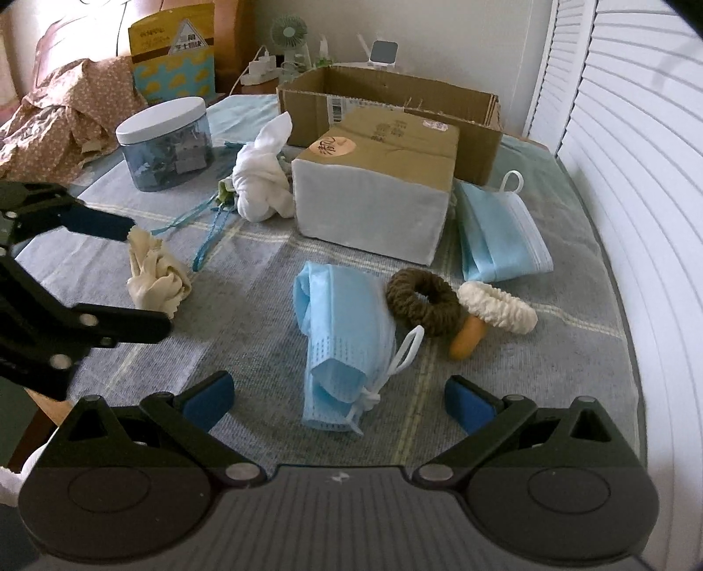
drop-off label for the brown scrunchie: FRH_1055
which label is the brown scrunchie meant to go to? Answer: FRH_1055
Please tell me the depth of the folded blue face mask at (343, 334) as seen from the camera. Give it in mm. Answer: ~128 millimetres
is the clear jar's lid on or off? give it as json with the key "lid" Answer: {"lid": "on"}
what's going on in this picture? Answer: a gripper is over a bed or table covered with a grey-blue cloth, with face masks, scrunchies, a jar and cardboard boxes on it, while another gripper comes in from the left.
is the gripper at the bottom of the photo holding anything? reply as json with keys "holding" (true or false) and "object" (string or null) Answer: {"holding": false, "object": null}
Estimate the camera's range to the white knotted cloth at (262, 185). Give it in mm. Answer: ~216 millimetres
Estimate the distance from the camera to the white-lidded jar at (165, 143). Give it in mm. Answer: ~251 millimetres
